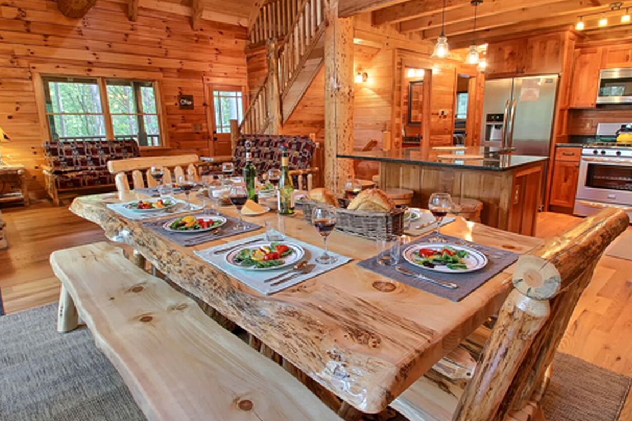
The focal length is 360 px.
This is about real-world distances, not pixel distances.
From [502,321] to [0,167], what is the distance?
21.1 ft

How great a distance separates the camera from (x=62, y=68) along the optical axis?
573cm

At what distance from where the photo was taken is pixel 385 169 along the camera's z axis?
328cm

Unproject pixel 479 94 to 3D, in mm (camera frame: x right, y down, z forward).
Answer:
(3062, -2175, 6638)

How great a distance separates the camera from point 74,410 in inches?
65.4

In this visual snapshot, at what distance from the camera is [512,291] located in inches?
26.9

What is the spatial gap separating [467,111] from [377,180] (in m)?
4.01

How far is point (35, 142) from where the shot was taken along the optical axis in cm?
563

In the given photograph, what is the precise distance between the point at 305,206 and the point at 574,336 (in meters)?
1.76

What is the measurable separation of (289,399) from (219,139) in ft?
23.2

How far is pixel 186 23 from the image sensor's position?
681cm

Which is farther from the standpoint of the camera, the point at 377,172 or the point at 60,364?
the point at 377,172

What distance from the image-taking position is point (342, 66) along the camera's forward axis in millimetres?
4024

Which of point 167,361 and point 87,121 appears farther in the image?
point 87,121

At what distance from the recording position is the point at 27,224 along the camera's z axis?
443 cm

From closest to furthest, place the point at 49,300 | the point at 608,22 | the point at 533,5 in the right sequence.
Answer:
the point at 49,300
the point at 533,5
the point at 608,22

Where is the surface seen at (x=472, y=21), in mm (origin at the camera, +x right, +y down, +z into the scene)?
(2001, -2408, 4492)

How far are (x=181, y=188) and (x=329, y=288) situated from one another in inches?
55.4

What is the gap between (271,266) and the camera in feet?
3.69

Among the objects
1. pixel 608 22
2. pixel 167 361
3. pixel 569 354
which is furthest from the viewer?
pixel 608 22

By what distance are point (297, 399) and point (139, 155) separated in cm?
607

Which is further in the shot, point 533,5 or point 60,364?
point 533,5

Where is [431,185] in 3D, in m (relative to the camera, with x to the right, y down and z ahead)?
(0.96, -0.21, 2.96)
